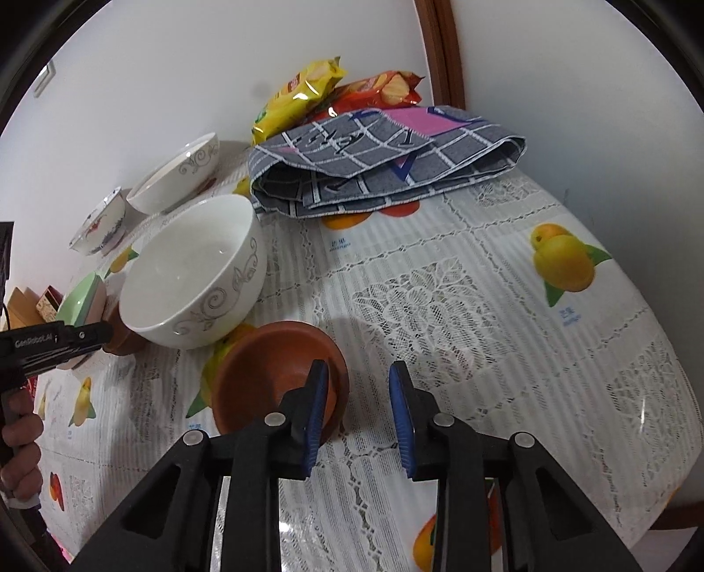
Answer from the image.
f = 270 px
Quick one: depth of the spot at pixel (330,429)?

108 millimetres

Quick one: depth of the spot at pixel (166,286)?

184 millimetres

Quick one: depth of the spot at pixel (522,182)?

210 millimetres

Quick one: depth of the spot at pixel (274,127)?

348 millimetres

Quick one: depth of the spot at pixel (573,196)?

274 millimetres

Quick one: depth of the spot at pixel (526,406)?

112 millimetres

